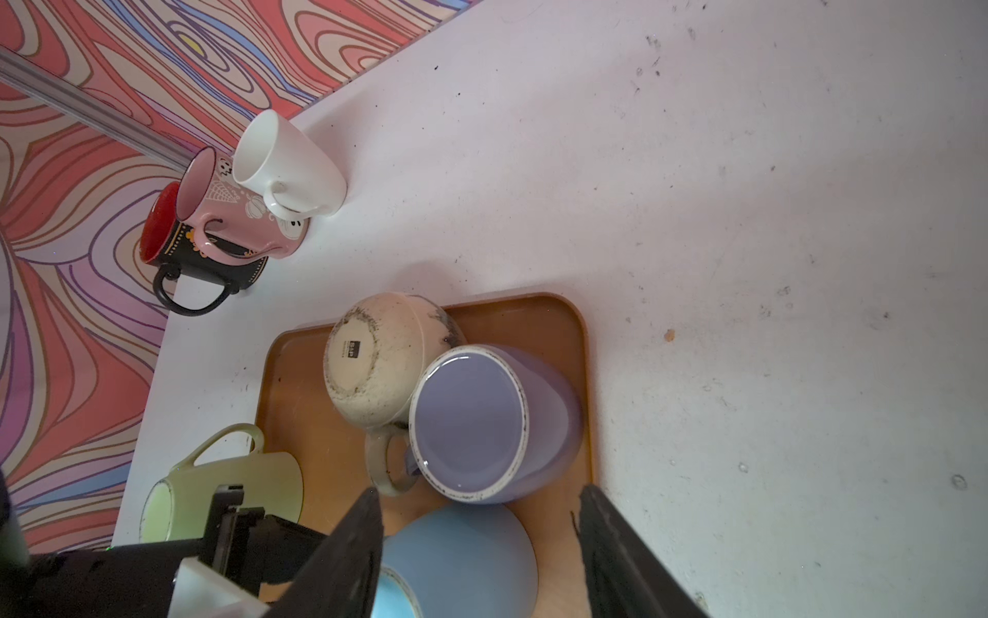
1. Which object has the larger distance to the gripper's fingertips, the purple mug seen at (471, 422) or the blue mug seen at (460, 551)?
blue mug
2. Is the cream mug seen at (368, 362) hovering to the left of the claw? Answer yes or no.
yes
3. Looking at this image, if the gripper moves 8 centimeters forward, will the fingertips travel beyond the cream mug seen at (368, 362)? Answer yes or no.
no
